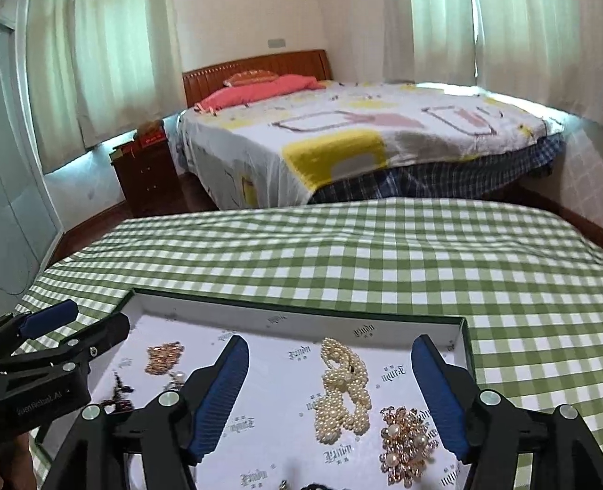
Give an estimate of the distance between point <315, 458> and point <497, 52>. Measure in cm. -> 176.8 cm
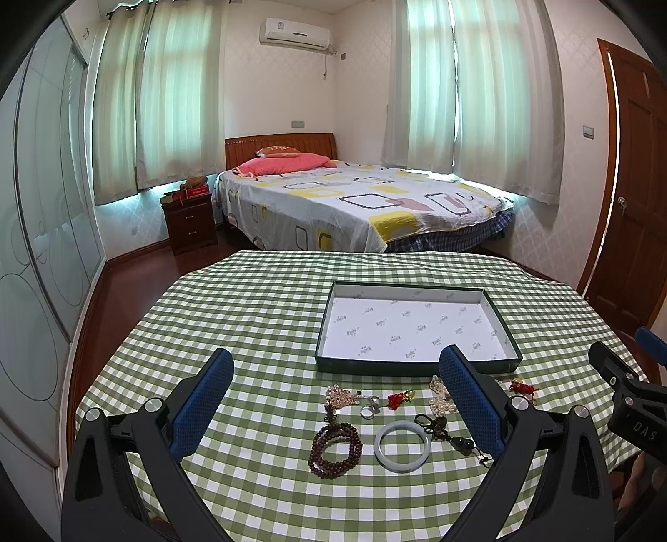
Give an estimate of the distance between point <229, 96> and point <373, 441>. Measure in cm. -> 287.9 cm
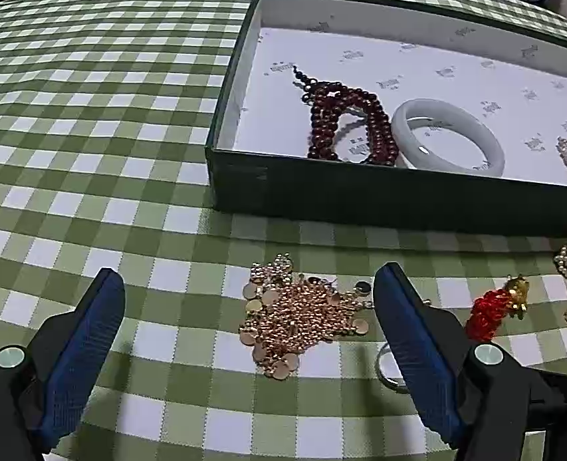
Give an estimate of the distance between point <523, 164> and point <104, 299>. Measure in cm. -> 23.0 cm
